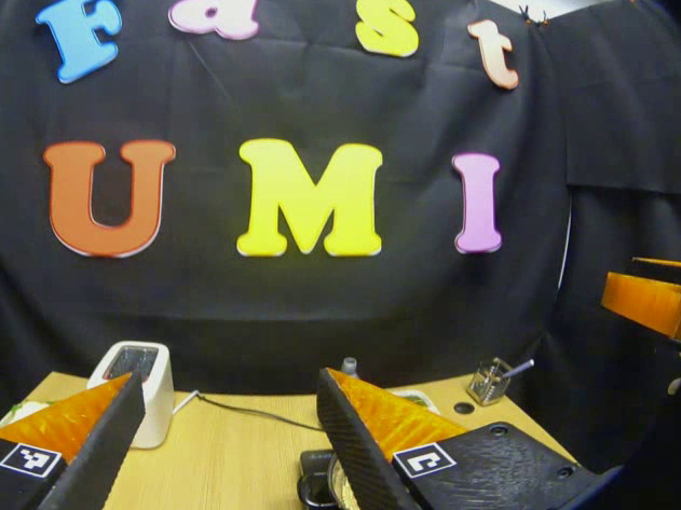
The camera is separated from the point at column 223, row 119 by 54 cm.
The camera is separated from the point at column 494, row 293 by 84 cm.
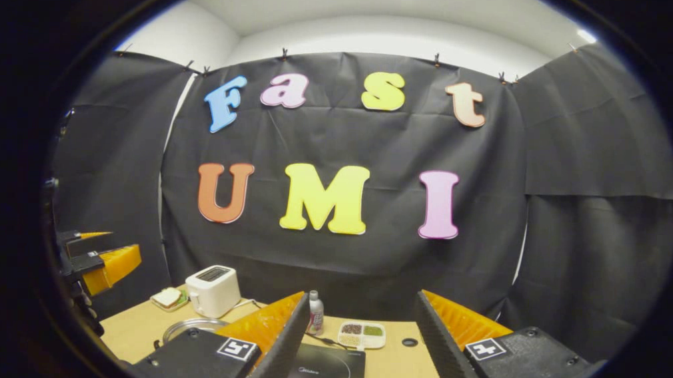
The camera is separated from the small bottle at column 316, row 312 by 55 cm.
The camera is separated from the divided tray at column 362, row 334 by 54 cm.
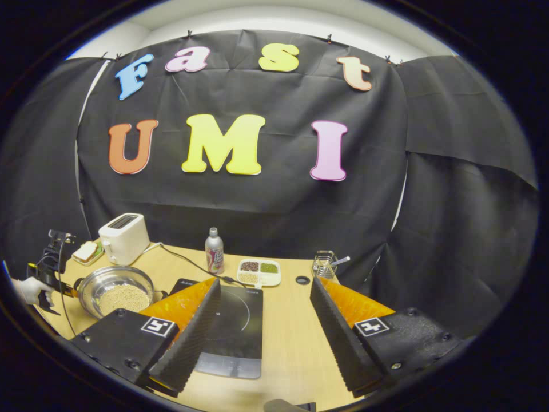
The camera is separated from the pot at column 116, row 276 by 38 cm.
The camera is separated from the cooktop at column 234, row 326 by 34 cm.
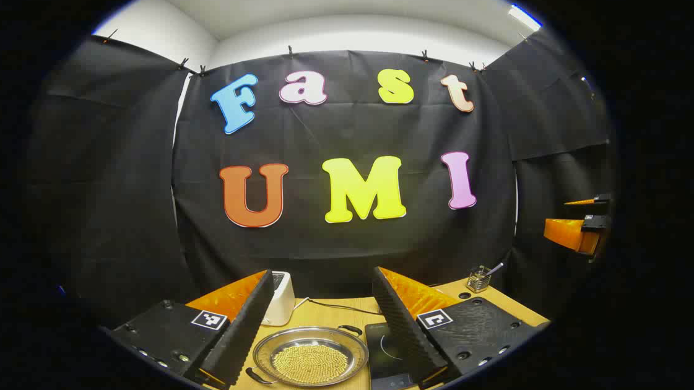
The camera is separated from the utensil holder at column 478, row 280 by 53 cm.
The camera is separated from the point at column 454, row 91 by 70 cm.
